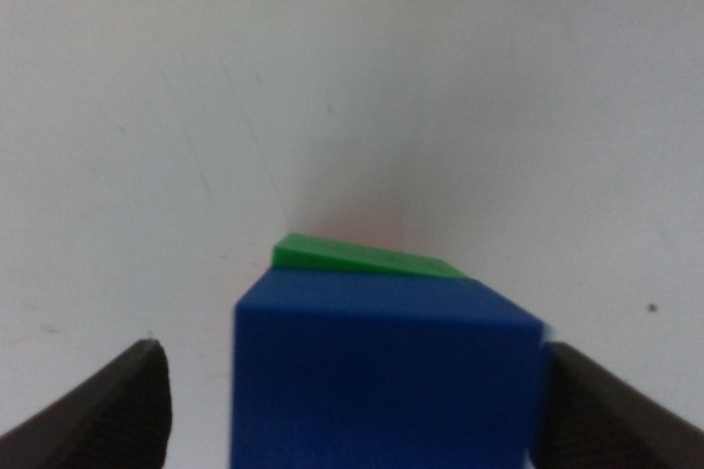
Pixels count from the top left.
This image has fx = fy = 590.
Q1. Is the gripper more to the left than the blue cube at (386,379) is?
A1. Yes.

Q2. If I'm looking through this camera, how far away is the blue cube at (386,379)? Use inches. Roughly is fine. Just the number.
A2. 5

